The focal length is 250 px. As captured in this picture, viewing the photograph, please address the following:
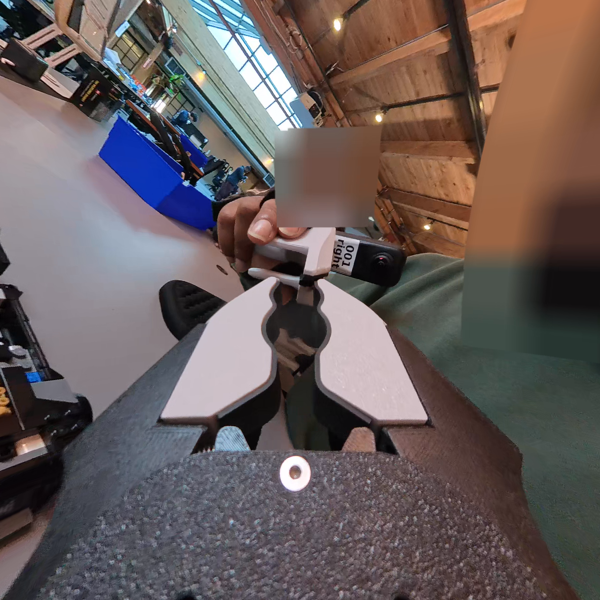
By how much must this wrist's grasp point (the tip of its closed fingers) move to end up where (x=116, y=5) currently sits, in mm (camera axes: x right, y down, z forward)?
(-617, -981, 703)

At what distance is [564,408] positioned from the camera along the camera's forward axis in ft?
0.61

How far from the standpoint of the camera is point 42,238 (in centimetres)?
23.2

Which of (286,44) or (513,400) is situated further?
(286,44)

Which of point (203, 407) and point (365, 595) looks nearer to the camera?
point (365, 595)

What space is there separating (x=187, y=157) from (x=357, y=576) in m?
1.42

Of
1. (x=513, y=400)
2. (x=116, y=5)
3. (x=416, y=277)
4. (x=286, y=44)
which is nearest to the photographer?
(x=513, y=400)

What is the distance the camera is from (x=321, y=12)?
11.217ft

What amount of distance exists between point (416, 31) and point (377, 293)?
152.49 inches

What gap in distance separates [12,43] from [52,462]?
95.8 cm

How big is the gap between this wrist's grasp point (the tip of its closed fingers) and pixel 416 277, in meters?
0.29

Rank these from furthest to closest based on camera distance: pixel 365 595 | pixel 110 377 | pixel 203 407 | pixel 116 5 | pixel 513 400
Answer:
pixel 116 5 → pixel 513 400 → pixel 110 377 → pixel 203 407 → pixel 365 595

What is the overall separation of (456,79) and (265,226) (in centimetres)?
392.5

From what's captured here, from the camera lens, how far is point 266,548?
4.0cm

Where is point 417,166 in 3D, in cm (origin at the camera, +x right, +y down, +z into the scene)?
(199.0, -224.8, 424.6)

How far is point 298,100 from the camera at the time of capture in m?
4.06

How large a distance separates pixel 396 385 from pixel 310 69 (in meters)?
5.70

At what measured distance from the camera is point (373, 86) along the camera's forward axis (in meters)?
3.75

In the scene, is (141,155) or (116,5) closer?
(141,155)

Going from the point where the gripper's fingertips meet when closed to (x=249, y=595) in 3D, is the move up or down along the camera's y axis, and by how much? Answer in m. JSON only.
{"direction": "down", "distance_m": 0.052}

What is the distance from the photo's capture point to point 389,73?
11.045 ft

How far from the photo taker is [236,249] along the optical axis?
0.728 ft

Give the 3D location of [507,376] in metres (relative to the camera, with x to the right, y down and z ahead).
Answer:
(0.179, 0.066, 0.217)

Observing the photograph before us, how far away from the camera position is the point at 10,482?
9.6 centimetres

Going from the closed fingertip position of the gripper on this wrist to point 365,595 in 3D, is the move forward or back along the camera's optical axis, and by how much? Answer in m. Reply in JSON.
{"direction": "back", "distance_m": 0.107}

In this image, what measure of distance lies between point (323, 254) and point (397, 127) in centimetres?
499.3

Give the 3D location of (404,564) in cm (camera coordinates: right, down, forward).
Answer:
(1.6, 4.1, 3.9)
